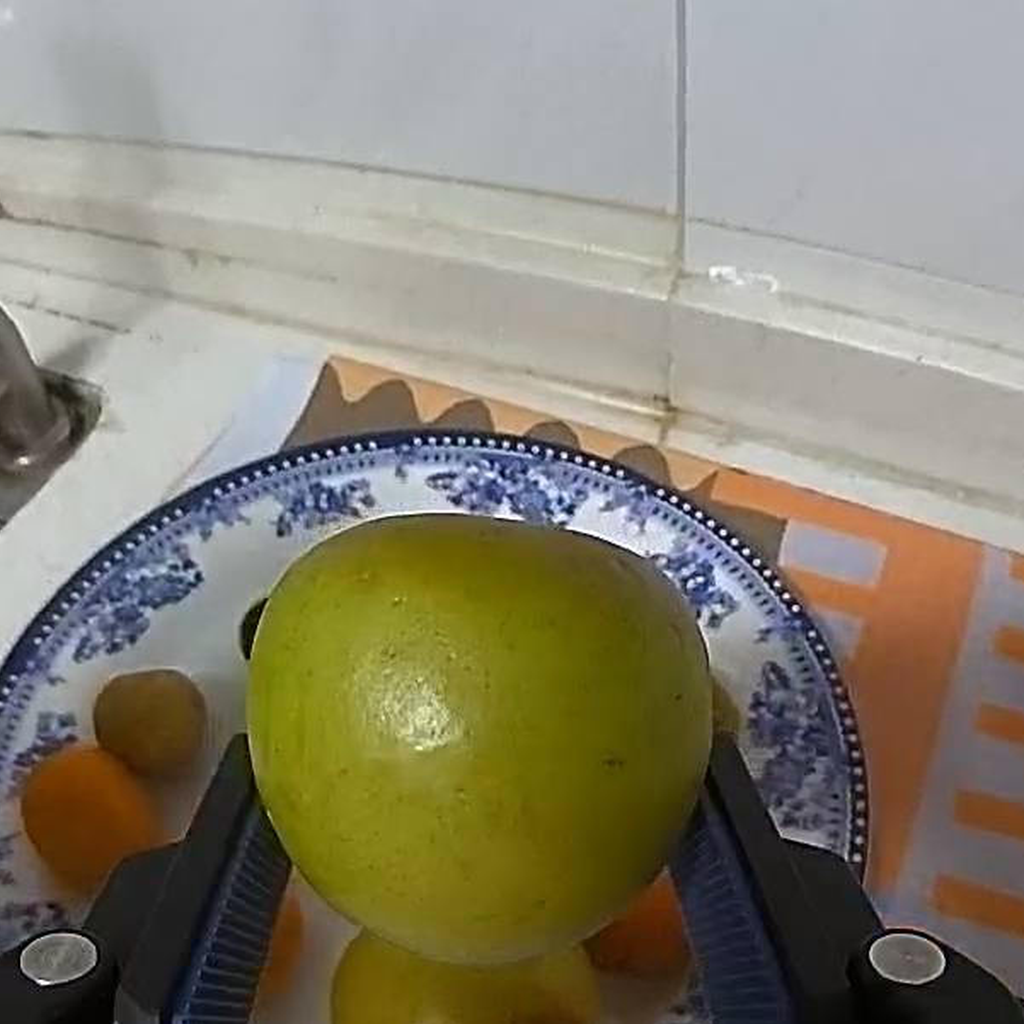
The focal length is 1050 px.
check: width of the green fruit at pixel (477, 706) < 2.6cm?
Nope
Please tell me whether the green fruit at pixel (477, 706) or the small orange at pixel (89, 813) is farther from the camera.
The small orange
